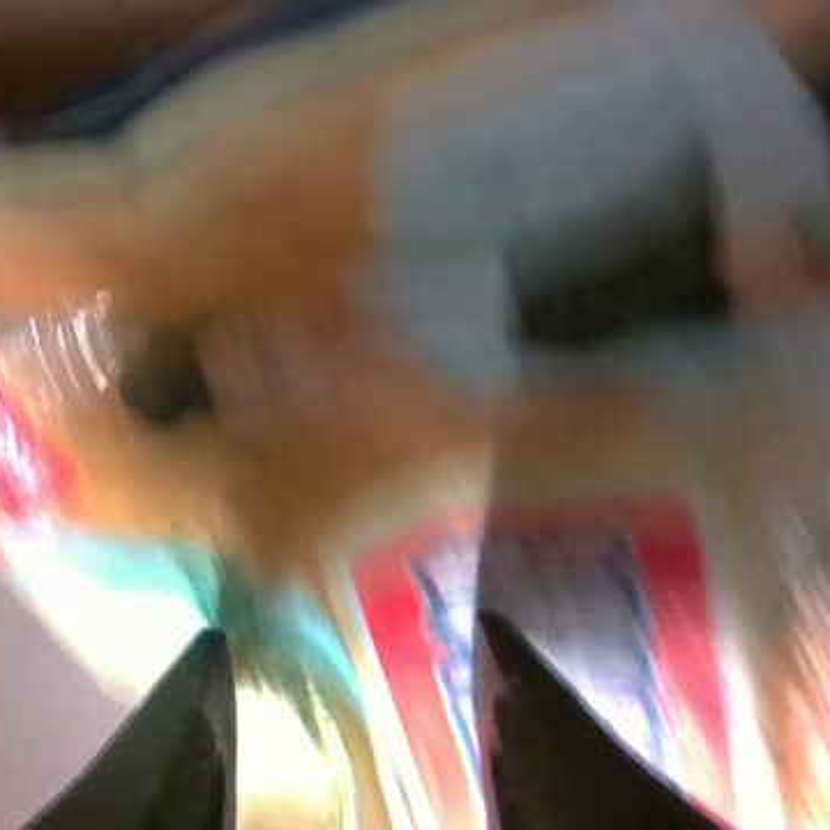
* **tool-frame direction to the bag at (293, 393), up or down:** Up.
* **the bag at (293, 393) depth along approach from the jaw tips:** 2.0 cm.
